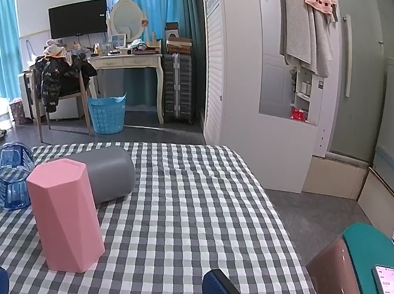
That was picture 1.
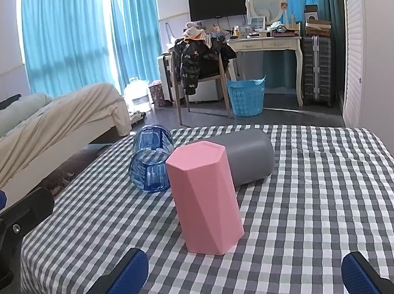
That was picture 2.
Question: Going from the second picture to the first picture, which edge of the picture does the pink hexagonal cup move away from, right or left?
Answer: right

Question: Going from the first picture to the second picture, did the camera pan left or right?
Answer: left

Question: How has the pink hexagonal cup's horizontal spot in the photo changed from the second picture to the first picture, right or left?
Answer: left

